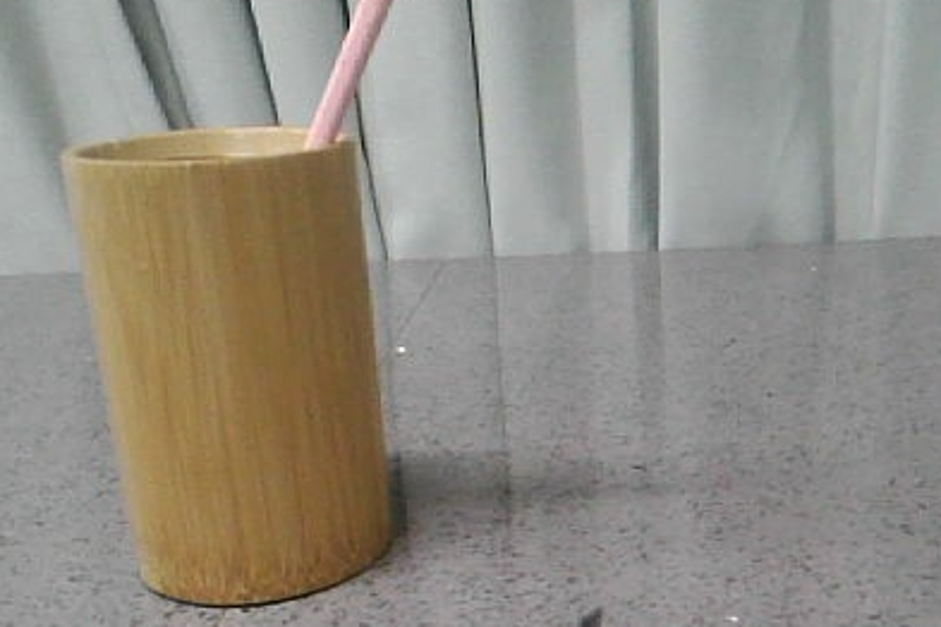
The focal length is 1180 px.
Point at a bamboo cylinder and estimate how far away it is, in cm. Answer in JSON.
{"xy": [238, 360], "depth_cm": 32.5}
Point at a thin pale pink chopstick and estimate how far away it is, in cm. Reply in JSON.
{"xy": [372, 22], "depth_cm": 32.0}
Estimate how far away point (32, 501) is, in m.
0.438
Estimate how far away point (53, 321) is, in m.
0.677
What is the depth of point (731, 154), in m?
0.740
